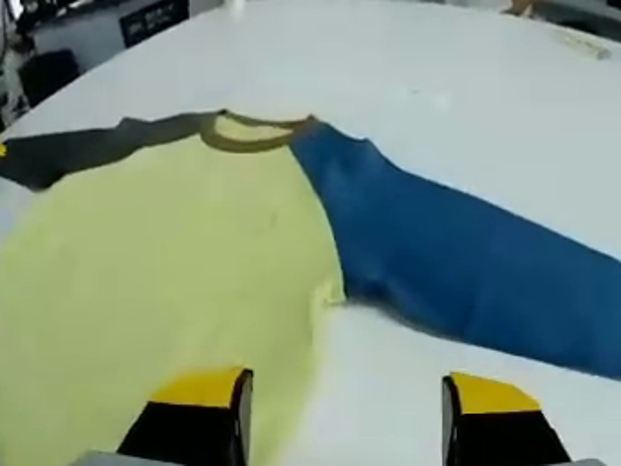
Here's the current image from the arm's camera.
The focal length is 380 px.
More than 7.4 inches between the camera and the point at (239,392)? nope
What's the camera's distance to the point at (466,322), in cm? Roughly 23.1 centimetres.
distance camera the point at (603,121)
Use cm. That's 42.8 centimetres.
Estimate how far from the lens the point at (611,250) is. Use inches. It's 10.2 inches away.
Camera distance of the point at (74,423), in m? Roughly 0.196 metres.
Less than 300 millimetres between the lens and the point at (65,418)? yep
